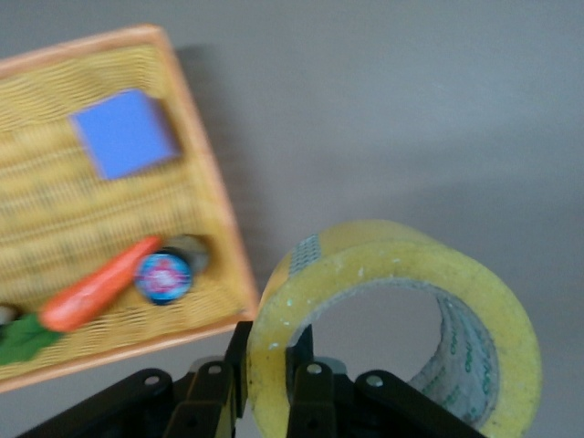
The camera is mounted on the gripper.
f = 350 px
Could you check if the surface at 100,190 is closer to the camera than 50 cm? (yes/no)
Answer: yes
Check whether the distance from the camera to the surface at 14,164 exceeds 20 cm. (yes/no)
Answer: yes
Between the surface at 428,317 and the surface at 248,285, how far is it, in centimetres?
Answer: 23.5 cm
What's the camera's distance to the surface at 428,317, in centimetres?
Answer: 43.1 cm
So how far away from us is the surface at 248,285 in this picture, in centimetres?
Answer: 33.5 cm
The surface at 507,106 and the surface at 559,374: which of them is farther from the lens?
Answer: the surface at 559,374
